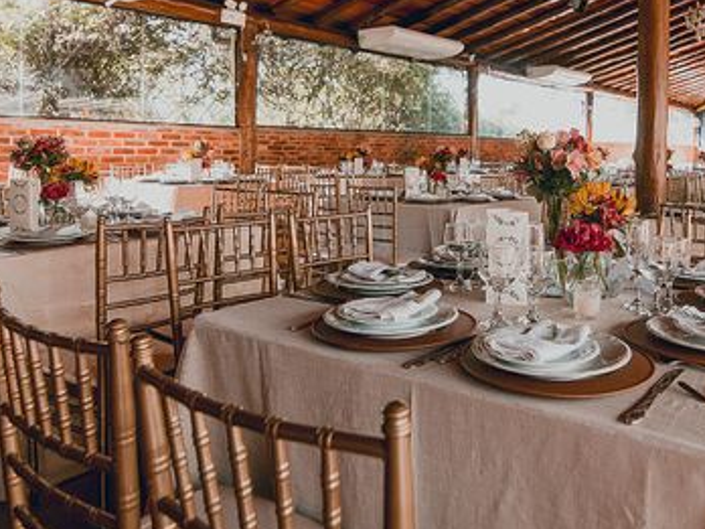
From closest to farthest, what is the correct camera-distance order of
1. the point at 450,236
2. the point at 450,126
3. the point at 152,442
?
1. the point at 152,442
2. the point at 450,236
3. the point at 450,126

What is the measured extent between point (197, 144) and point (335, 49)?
2.79 metres

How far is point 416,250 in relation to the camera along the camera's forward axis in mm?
4950

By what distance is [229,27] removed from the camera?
301 inches

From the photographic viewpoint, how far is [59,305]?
2.96 metres

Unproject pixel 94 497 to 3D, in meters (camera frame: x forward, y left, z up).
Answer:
(2.74, 0.90, -0.82)

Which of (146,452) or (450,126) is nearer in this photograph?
(146,452)

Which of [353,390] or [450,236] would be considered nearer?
[353,390]

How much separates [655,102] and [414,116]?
6018 millimetres

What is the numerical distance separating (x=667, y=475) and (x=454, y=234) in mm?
1331

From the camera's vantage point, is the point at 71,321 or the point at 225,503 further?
the point at 71,321

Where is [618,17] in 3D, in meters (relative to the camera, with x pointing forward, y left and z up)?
(10.44, -4.57, 4.25)

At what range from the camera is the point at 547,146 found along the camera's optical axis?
74.8 inches

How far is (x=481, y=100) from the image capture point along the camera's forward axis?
11.5 metres

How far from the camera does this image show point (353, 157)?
326 inches

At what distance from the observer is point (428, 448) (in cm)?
130

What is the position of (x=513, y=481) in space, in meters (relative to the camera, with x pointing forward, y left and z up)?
(1.18, -0.29, -0.38)

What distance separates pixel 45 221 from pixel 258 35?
4975 millimetres

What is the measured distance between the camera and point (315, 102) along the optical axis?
8.64m

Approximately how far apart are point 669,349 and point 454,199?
3.74 meters

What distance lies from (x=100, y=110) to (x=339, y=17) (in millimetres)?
3300

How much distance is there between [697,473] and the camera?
963 mm

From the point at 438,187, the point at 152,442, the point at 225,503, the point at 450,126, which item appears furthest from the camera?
the point at 450,126
